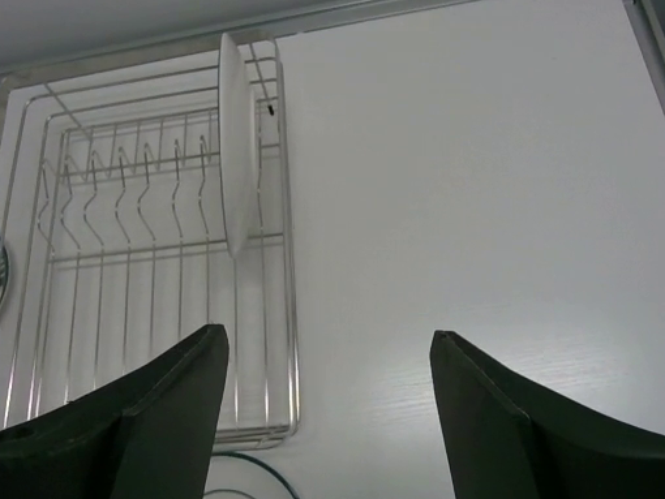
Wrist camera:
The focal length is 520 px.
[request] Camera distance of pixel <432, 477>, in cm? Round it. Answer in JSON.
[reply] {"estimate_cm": 45}
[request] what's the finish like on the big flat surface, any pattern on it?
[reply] plain white, slightly shiny
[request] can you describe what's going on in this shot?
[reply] a silvery wire dish rack sits on the left side of a white surface, with a white plate standing upright in it. two dark gripper fingers reach in from the bottom, and there's a curved green rim of something at the lower edge. the right side of the surface is mostly empty.
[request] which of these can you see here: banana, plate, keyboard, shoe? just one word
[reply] plate
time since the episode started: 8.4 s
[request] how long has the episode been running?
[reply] it's been running for 8.4 seconds.
